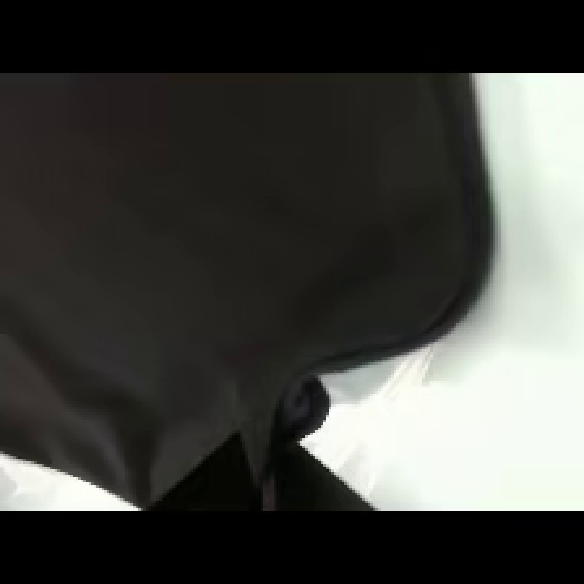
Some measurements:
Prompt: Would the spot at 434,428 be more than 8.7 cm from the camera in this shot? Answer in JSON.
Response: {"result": true}

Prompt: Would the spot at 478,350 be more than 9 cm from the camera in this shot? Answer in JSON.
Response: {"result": true}

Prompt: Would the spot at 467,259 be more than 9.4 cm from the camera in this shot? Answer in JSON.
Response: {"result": true}

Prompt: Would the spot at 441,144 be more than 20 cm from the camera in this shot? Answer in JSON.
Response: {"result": false}

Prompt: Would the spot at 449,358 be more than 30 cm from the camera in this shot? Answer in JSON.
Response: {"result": false}

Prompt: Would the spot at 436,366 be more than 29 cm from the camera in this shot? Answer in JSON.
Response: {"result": false}

